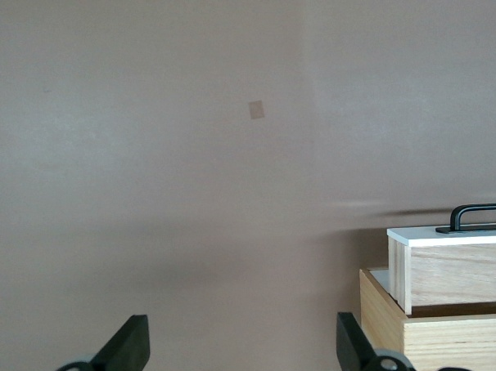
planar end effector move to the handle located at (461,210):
right by 26.5 cm / up by 2.7 cm
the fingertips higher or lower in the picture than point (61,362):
higher
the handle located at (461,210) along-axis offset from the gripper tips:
24.8 cm
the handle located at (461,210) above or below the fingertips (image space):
above
